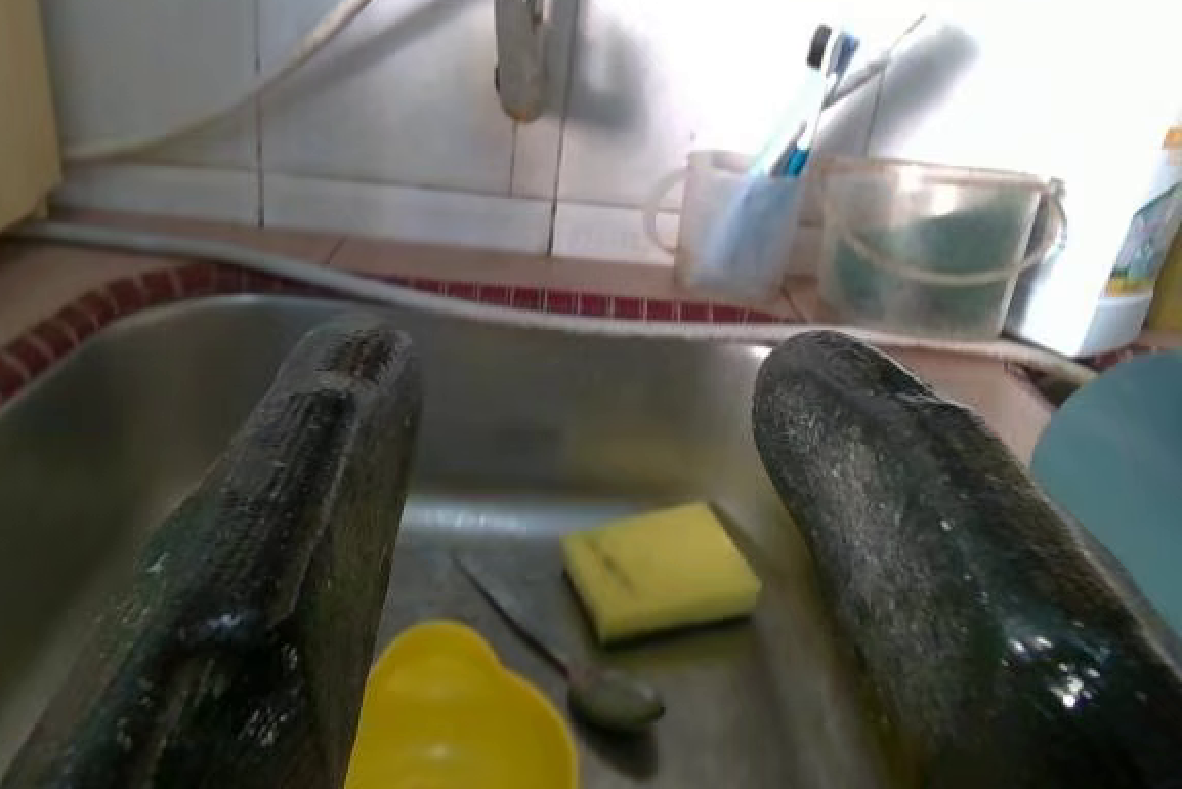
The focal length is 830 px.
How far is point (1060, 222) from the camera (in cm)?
43.9
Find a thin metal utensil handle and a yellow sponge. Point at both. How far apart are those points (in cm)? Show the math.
Thin metal utensil handle: at (496, 595), depth ≈ 45.6 cm
Yellow sponge: at (656, 572), depth ≈ 45.1 cm
Difference in the image plane ≈ 8.9 cm
Depth difference = 45.6 − 45.1 = 0.5 cm
Total distance = √(difference in the image plane² + depth difference²) = √(8.9² + 0.5²) = 8.9 cm
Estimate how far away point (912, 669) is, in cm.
6.8
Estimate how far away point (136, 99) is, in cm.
49.7
